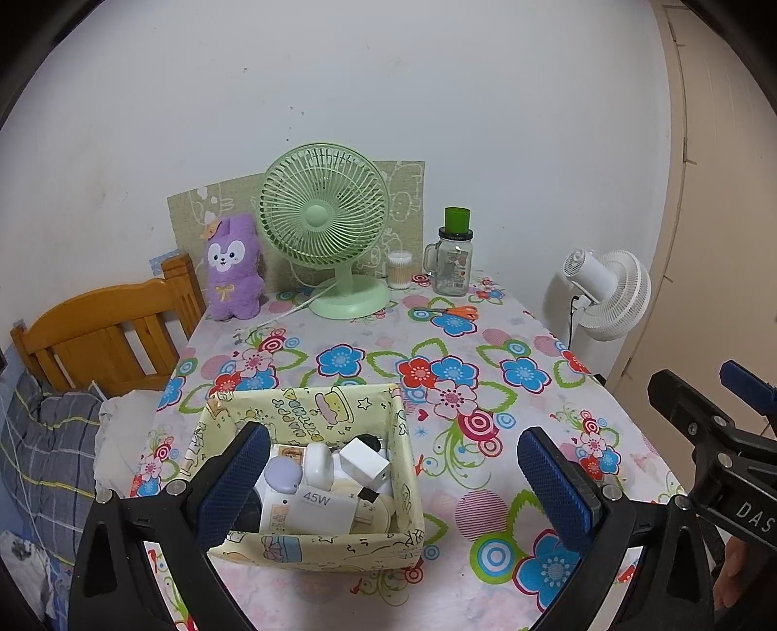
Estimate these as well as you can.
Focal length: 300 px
the lilac rounded case at (x=279, y=478) or the green fan nearer camera: The lilac rounded case.
camera depth of the yellow cartoon-print box: 158 mm.
grip width for the white plug cube: 50 mm.
